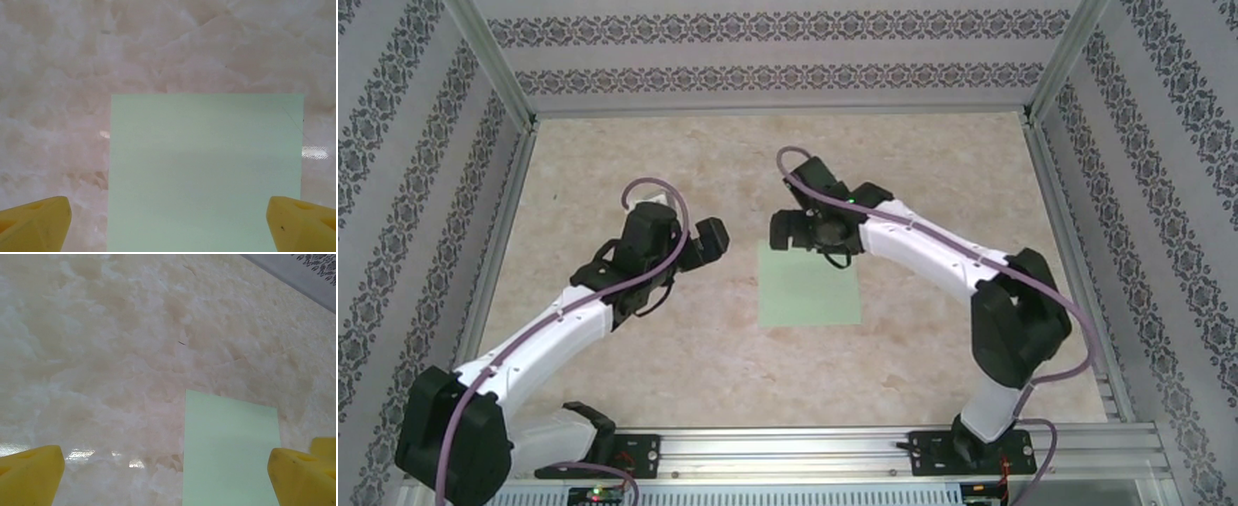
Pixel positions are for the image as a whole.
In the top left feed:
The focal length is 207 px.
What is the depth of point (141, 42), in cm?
21.2
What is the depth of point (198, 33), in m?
0.201
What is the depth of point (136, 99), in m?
0.213
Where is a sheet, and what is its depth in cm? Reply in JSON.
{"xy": [204, 158], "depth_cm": 20.0}
